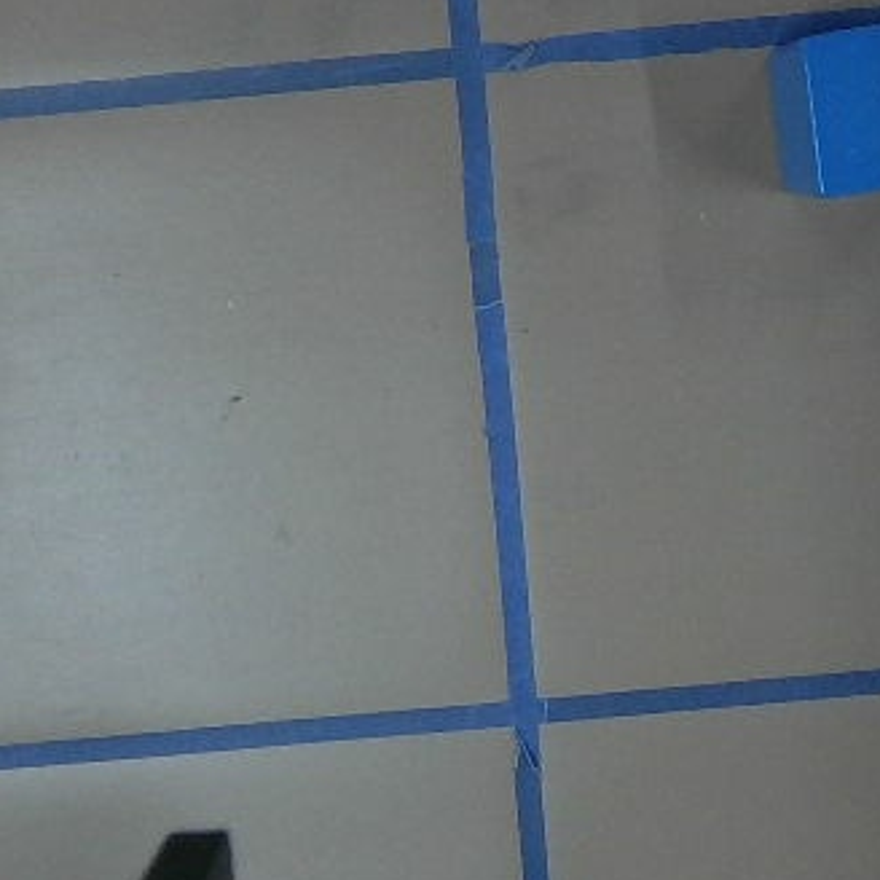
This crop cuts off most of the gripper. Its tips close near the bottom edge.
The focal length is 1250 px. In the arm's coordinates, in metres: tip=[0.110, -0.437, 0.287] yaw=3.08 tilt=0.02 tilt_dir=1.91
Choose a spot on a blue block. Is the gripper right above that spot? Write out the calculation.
Blue block: at (873, 108)
Spot straight below the gripper: (542, 459)
Offset right in the picture ≈ 0.103 m
Offset up in the picture ≈ 0.117 m
Picture right, in the arm's axes = (cos(yaw), sin(yaw)) = (cos(3.08), sin(3.08)) = (-0.998, 0.062)
Picture up, in the arm's axes = (-sin(yaw), cos(yaw)) = (-0.062, -0.998)
Move = offset right × picture right + offset up × picture up = 0.103 × (-0.998, 0.062) + 0.117 × (-0.062, -0.998) = (-0.110, -0.110) m
Goal = tip + move = (0.110, -0.437) + (-0.110, -0.110) = (0.000, -0.547) m
Length of the move = √((-0.110)² + (-0.110)²) = 0.156 m
Lined up (within 0.02 m)? 0.156 ≥ 0.02, so no
